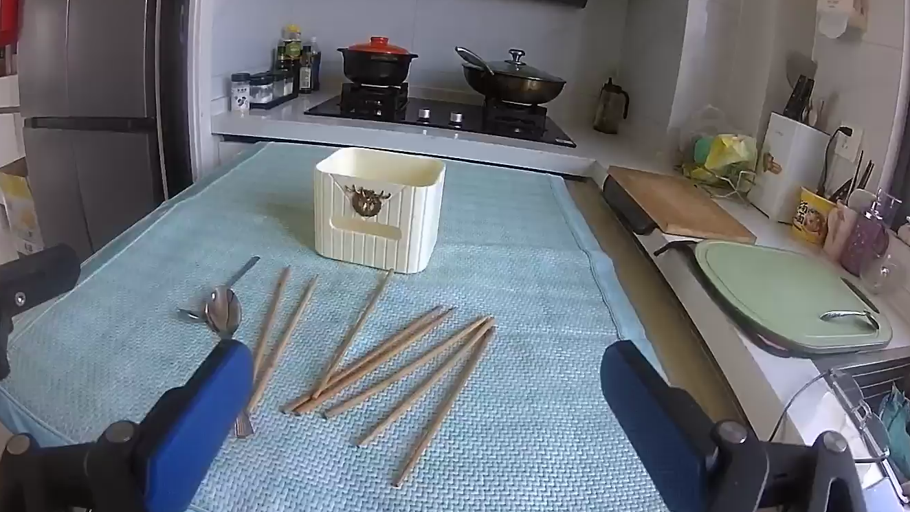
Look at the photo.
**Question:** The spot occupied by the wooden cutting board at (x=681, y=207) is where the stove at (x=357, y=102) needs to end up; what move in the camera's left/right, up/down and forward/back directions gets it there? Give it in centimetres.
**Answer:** right: 68.1 / down: 33.0 / back: 55.5

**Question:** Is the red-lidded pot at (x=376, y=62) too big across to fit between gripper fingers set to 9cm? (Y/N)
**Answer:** Y

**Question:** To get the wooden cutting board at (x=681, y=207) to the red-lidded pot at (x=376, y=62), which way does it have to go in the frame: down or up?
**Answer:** up

